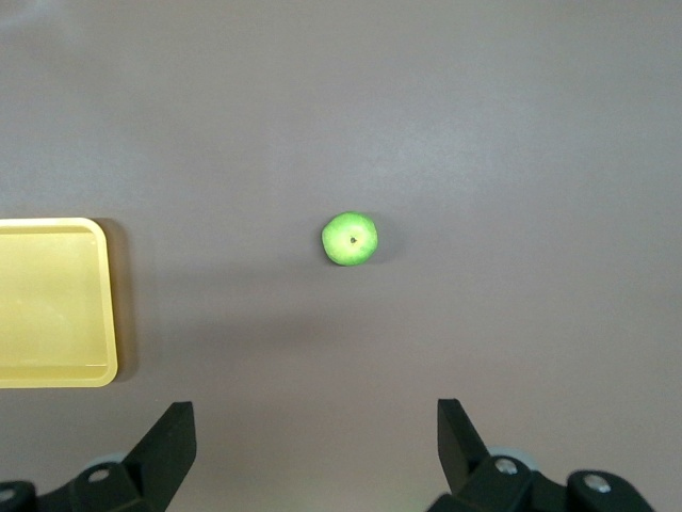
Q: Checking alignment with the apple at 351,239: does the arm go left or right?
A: Right
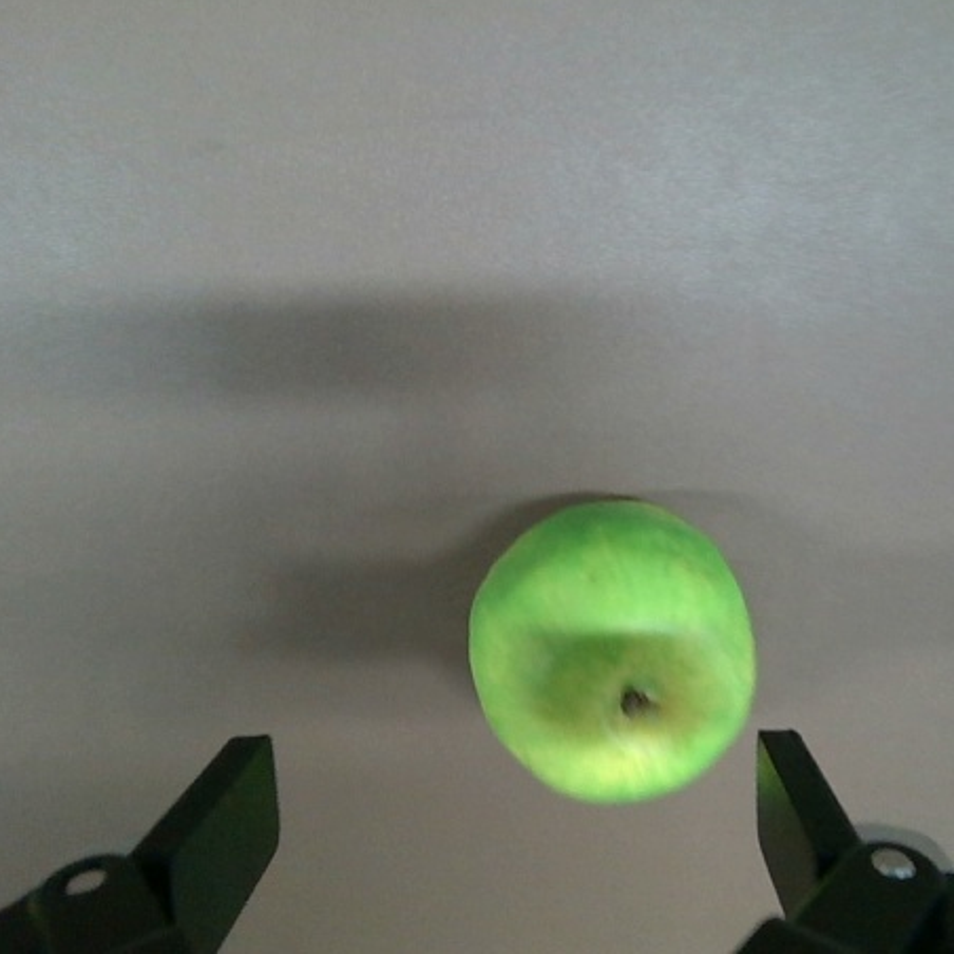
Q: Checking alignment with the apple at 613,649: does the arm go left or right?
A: Right
